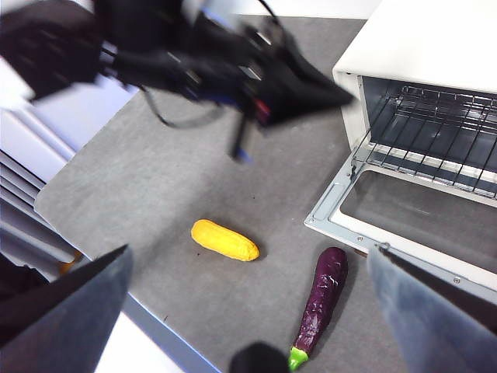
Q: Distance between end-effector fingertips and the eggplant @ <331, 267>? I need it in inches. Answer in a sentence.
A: The eggplant @ <331, 267> is located 14.3 inches from the end effector's fingertips.
